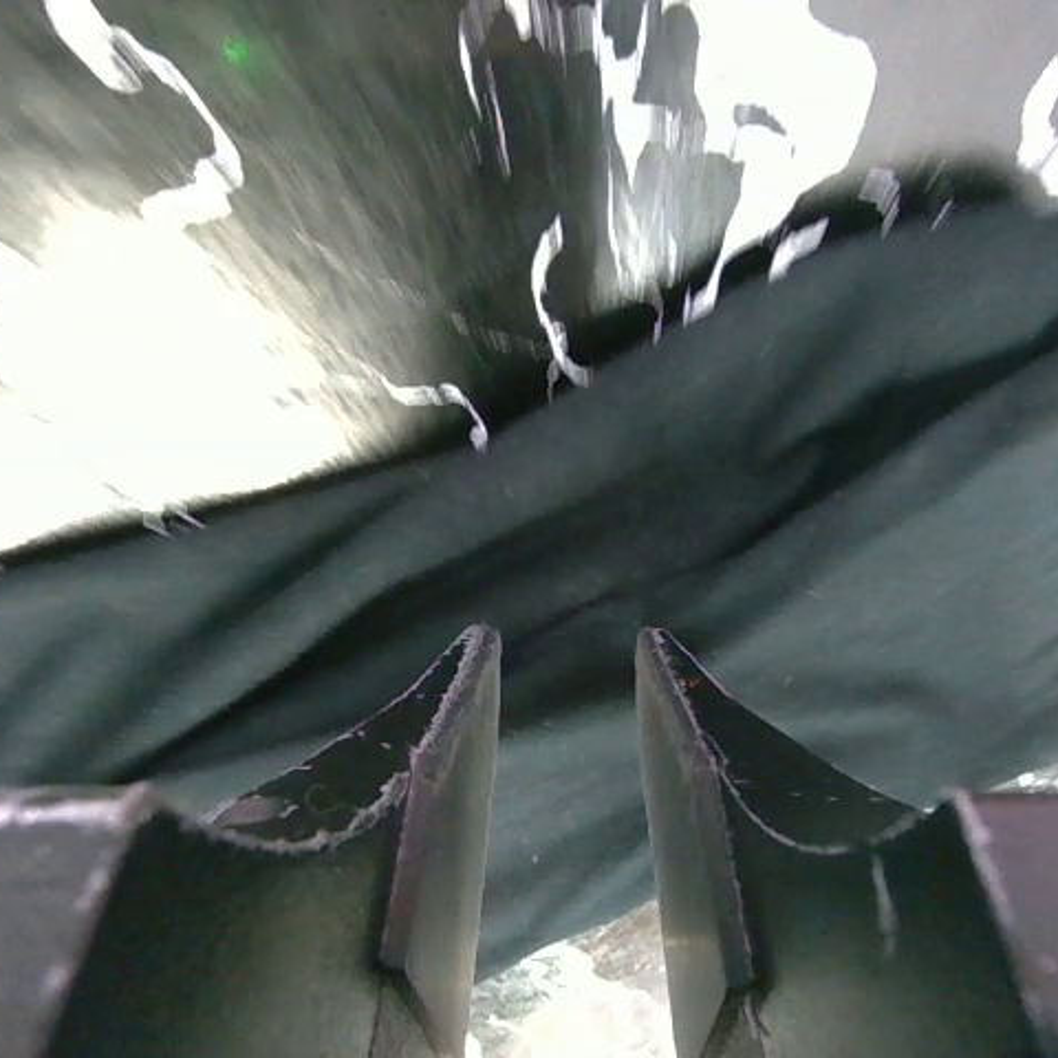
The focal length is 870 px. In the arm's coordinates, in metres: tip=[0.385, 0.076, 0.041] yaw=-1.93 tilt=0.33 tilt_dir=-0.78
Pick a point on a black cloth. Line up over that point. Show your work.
Black cloth: at (847, 483)
Going straight down, the gripper lands at: (548, 570)
Error right in the image ≈ 0.058 m
Error up in the image ≈ 0.015 m
Image right, in the arm's axes = (cos(yaw), sin(yaw)) = (cos(-1.93), sin(-1.93)) = (-0.352, -0.936)
Image up, in the arm's axes = (-sin(yaw), cos(yaw)) = (0.936, -0.352)
Move = error right · image right + error up · image up = 0.058 · (-0.352, -0.936) + 0.015 · (0.936, -0.352) = (-0.006, -0.060) m
Target = tip + move = (0.385, 0.076) + (-0.006, -0.060) = (0.379, 0.016) m
Distance to move = √((-0.006)² + (-0.060)²) = 0.060 m
Lined up already (within 0.02 m)? 0.060 ≥ 0.02, so no
